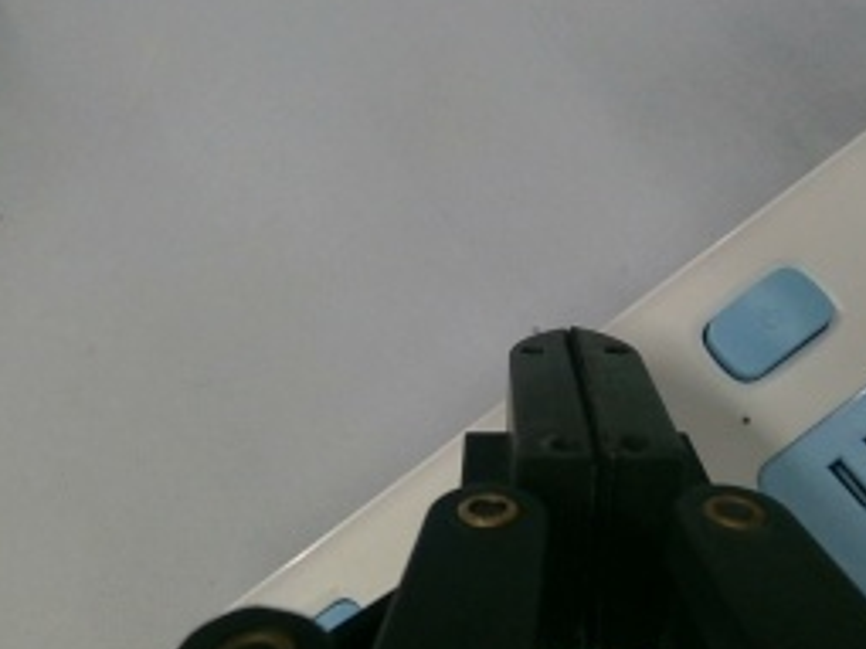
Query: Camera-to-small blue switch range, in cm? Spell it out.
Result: Eleven centimetres.
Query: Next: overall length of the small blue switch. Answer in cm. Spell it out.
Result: Two centimetres.
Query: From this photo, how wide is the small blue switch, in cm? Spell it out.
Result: One centimetre.
